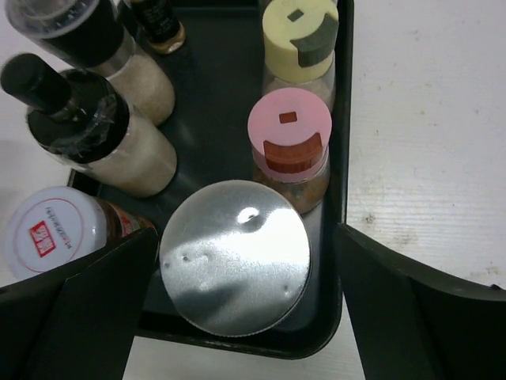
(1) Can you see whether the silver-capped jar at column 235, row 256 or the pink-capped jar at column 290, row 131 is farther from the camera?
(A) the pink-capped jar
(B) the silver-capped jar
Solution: (A) the pink-capped jar
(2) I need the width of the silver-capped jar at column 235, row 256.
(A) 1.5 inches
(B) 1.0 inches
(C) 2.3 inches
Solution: (C) 2.3 inches
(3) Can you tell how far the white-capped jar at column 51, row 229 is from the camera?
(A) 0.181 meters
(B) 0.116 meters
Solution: (A) 0.181 meters
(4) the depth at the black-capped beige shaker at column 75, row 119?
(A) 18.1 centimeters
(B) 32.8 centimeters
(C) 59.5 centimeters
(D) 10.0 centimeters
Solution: (A) 18.1 centimeters
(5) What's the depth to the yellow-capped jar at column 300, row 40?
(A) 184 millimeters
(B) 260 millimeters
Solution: (A) 184 millimeters
